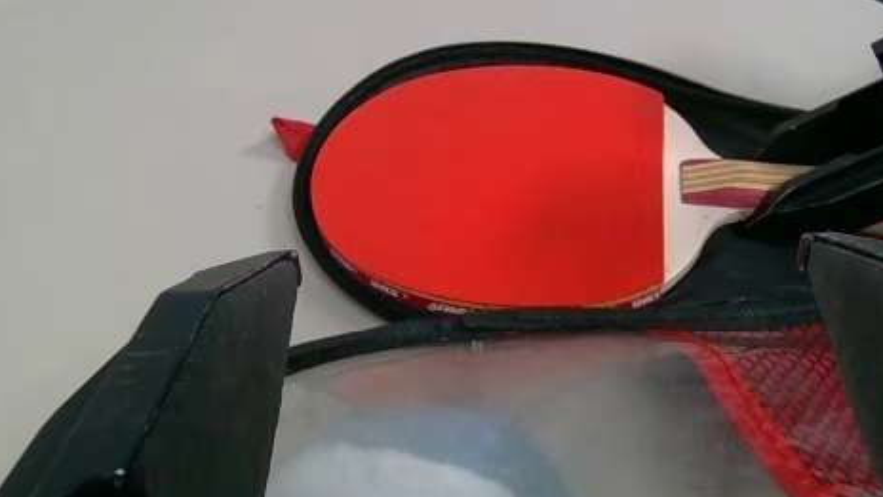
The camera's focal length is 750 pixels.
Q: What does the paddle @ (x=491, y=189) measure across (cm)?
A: The physical width of the paddle @ (x=491, y=189) comes out to 18.2 centimeters.
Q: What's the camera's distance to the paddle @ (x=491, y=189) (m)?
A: In camera coordinates, the paddle @ (x=491, y=189) has a depth of 0.298 meters.
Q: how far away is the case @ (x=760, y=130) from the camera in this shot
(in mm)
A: The case @ (x=760, y=130) sits 325 millimeters from the camera.
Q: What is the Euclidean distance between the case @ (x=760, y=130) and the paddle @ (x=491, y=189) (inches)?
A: The real-world distance between the case @ (x=760, y=130) and the paddle @ (x=491, y=189) is approximately 4.9 inches.
